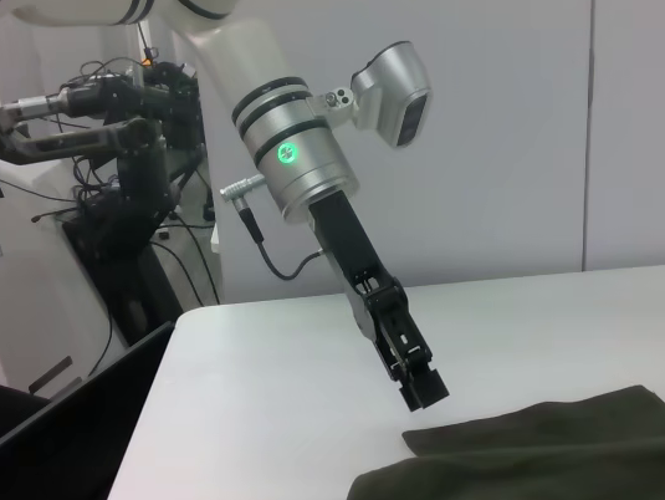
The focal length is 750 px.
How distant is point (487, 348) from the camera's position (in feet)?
2.099

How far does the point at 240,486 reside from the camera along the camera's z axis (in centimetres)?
48.3

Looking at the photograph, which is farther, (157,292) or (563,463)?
(157,292)

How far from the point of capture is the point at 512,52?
2.468 feet

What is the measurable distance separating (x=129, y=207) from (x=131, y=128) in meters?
0.163

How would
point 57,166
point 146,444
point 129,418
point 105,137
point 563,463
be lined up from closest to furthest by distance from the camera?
point 563,463 < point 146,444 < point 129,418 < point 105,137 < point 57,166

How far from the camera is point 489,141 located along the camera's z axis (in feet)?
2.578

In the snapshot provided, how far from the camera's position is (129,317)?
5.759ft

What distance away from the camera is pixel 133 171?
4.828 feet

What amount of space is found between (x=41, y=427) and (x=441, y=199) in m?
0.445

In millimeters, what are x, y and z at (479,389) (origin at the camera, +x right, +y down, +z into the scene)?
(112, 107, 573)

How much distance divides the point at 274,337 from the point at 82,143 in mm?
924

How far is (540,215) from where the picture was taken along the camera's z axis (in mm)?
816

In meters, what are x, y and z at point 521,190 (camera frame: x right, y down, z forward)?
(0.204, -0.064, 0.806)

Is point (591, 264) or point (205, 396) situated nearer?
point (205, 396)

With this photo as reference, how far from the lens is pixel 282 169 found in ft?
1.601

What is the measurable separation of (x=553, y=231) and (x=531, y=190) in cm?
5.5

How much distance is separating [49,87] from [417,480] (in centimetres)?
324.0

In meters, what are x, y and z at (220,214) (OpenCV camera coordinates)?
(-0.119, -0.038, 0.807)

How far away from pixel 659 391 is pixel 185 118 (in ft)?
4.126

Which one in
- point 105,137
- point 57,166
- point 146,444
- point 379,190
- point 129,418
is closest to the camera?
point 146,444

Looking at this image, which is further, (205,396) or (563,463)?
(205,396)

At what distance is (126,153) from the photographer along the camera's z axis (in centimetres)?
144.7
